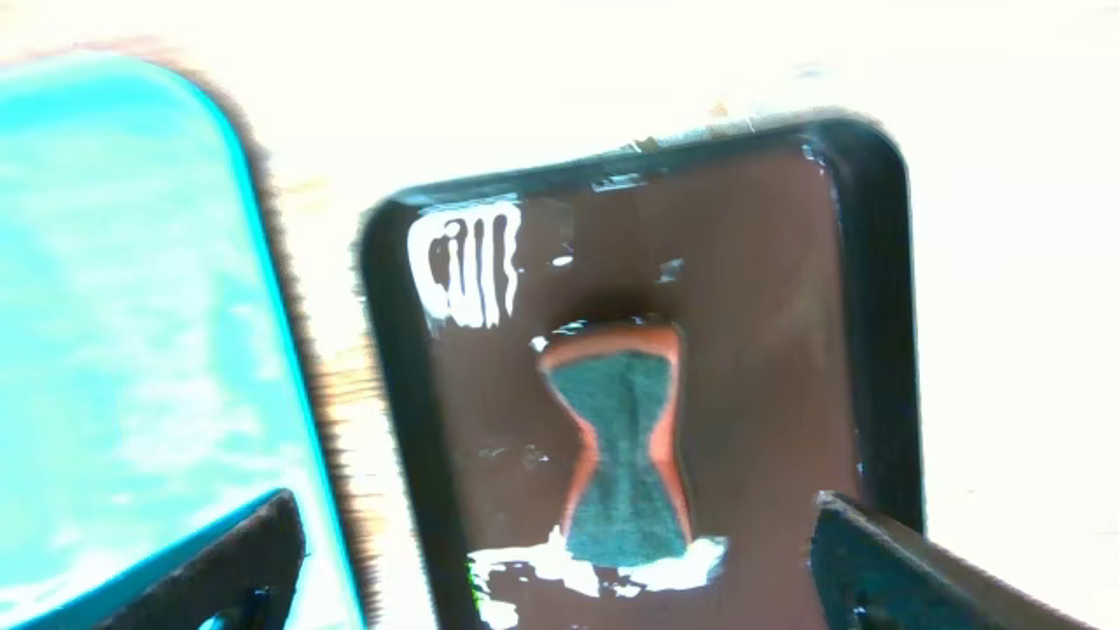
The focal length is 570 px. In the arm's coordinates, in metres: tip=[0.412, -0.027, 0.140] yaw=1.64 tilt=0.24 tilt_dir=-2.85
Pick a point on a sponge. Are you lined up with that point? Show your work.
Sponge: at (612, 366)
Spot straight below the gripper: (573, 345)
Gap right in the image ≈ 0.015 m
Gap up in the image ≈ -0.006 m
Image right, in the arm's axes = (cos(yaw), sin(yaw)) = (cos(1.64), sin(1.64)) = (-0.069, 0.998)
Image up, in the arm's axes = (-sin(yaw), cos(yaw)) = (-0.998, -0.069)
Move = gap right × image right + gap up × image up = 0.015 × (-0.069, 0.998) + (-0.006) × (-0.998, -0.069) = (0.005, 0.015) m
Target = tip + move = (0.412, -0.027) + (0.005, 0.015) = (0.417, -0.012) m
Distance to move = √(0.005² + 0.015²) = 0.016 m
Lined up (within 0.02 m)? 0.016 < 0.02, so yes
